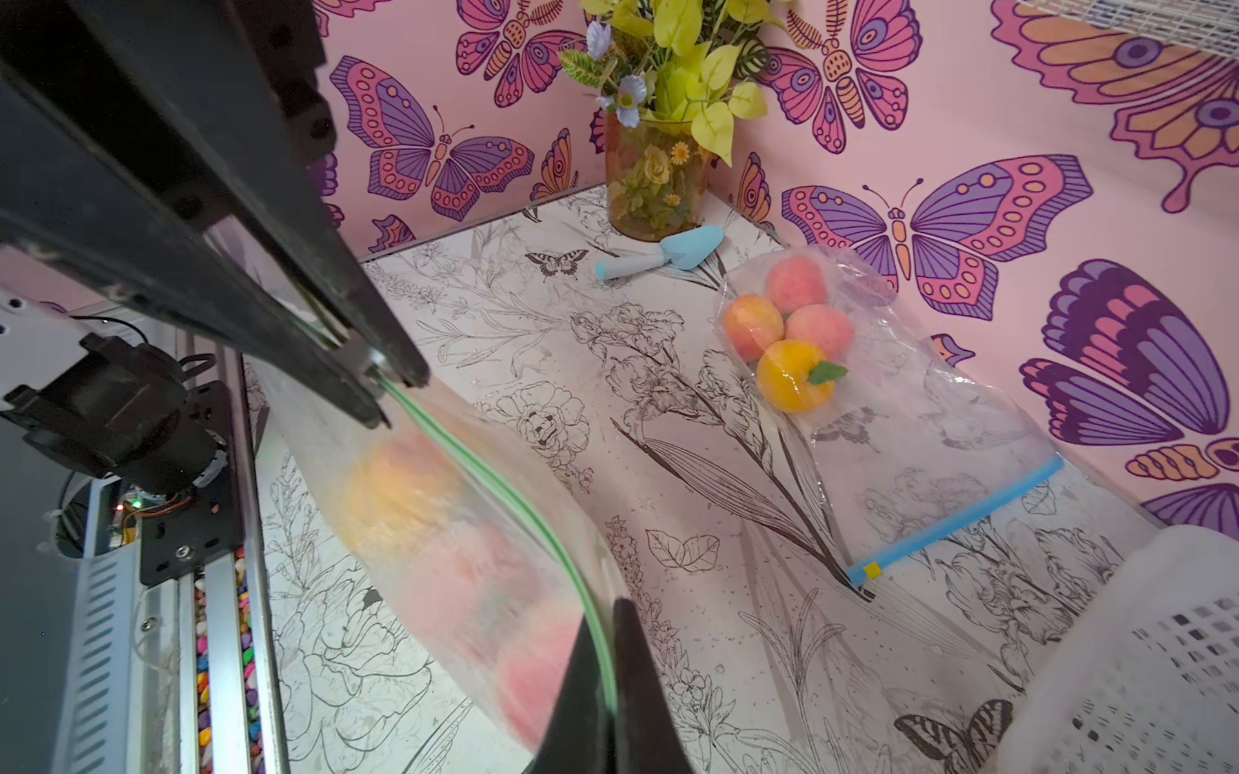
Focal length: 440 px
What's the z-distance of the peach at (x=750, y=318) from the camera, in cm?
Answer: About 46.7 cm.
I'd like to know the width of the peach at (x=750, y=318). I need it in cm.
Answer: roughly 5.9 cm
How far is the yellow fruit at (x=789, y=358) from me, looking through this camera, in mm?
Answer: Somewhere near 434 mm.
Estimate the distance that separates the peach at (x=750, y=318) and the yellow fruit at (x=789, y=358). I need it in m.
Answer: About 0.060 m, straight-line.
